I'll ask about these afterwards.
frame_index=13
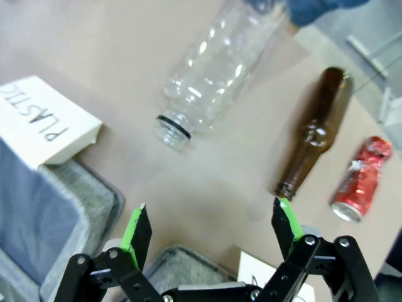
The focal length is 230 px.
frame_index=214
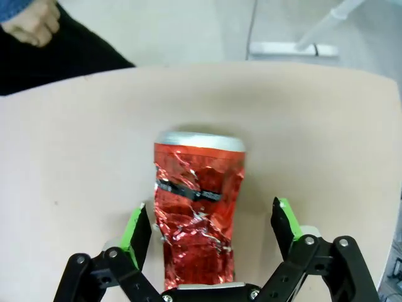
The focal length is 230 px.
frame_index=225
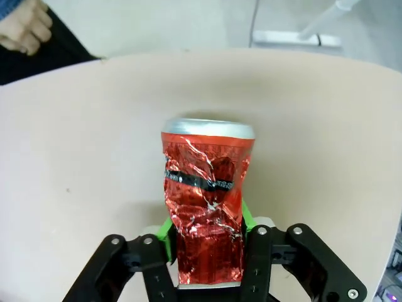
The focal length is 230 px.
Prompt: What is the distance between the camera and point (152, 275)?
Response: roughly 85 millimetres

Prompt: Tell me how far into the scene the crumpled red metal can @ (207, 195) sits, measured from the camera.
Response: roughly 109 millimetres

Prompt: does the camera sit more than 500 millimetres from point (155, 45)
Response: yes

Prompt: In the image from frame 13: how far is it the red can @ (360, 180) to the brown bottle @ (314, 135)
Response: roughly 102 millimetres

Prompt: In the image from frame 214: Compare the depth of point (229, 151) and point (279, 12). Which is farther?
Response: point (279, 12)

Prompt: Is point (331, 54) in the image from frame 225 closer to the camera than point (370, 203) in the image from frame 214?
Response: no

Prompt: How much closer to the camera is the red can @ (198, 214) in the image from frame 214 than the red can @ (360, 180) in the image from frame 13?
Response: 143 millimetres

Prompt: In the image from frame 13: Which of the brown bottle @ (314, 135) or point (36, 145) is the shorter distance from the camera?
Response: point (36, 145)

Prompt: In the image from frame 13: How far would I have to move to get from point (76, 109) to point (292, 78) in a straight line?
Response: roughly 282 millimetres

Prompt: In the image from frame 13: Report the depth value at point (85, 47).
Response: roughly 267 millimetres

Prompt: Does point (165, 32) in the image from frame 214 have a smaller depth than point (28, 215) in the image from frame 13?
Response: no

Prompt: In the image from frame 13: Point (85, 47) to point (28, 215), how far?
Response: roughly 237 millimetres

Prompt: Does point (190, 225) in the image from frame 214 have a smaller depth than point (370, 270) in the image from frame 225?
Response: yes

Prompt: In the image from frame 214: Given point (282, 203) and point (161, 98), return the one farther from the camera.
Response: point (161, 98)

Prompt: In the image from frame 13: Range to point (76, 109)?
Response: roughly 221 millimetres

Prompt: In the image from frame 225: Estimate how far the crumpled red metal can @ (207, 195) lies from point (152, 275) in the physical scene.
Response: roughly 45 millimetres

